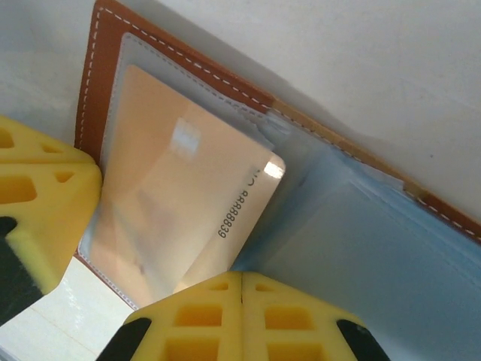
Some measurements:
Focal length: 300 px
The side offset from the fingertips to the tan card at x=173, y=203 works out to 2 centimeters to the left.
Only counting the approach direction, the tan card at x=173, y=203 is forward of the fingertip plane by 1 centimeter.
